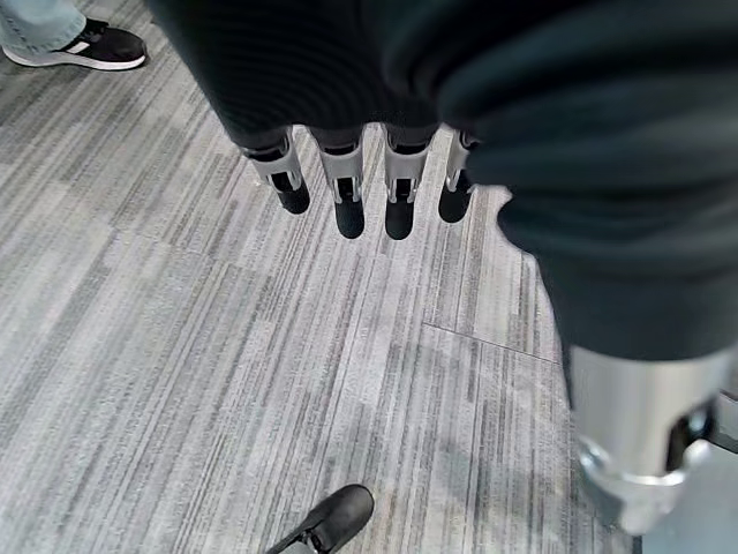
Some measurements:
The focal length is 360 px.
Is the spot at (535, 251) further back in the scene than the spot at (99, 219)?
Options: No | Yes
No
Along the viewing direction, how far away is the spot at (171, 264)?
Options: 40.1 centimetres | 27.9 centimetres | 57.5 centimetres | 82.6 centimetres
57.5 centimetres
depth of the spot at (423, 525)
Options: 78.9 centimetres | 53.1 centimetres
53.1 centimetres
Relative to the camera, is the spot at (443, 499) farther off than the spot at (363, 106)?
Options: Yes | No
Yes
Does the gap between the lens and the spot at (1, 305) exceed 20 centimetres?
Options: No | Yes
Yes
